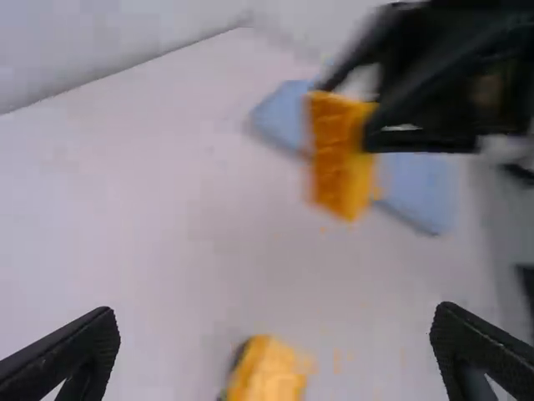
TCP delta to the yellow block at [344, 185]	Right: 3 centimetres, up: 1 centimetre and forward: 7 centimetres.
